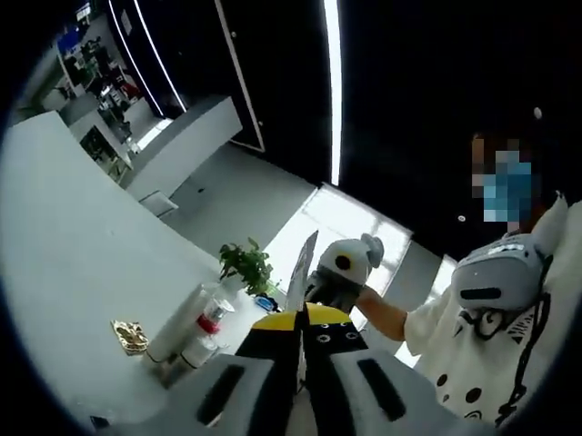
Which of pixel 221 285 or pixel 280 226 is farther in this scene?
pixel 280 226

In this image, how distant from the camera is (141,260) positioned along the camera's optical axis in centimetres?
42.6

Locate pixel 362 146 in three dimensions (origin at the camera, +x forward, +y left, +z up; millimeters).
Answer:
(2226, -856, 897)

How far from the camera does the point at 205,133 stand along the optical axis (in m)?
2.597

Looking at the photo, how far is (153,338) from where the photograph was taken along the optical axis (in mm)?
216

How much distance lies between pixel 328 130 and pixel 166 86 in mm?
4613

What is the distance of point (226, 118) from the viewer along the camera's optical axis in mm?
2750

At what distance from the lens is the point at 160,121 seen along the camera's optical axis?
13.909 feet

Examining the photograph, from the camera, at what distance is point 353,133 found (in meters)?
2.149

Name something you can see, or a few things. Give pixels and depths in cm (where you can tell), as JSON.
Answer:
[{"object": "thin sheet", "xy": [302, 268]}, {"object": "pale plane", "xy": [83, 263]}, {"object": "white tube", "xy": [177, 322], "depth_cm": 17.0}, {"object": "red-collared bottle", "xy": [207, 329], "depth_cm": 21.2}, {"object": "green potted plant", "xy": [248, 265], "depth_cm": 107.1}, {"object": "grey-white headset", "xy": [496, 272]}]

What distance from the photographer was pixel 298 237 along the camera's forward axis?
2792 mm

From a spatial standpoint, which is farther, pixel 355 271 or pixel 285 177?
pixel 285 177

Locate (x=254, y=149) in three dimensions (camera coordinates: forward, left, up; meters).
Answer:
(3.636, 0.822, 1.360)

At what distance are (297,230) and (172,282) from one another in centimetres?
238.2

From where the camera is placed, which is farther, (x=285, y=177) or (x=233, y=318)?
(x=285, y=177)

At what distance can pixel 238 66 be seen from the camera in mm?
2050

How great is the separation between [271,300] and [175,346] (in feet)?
4.399

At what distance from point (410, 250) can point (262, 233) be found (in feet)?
7.393
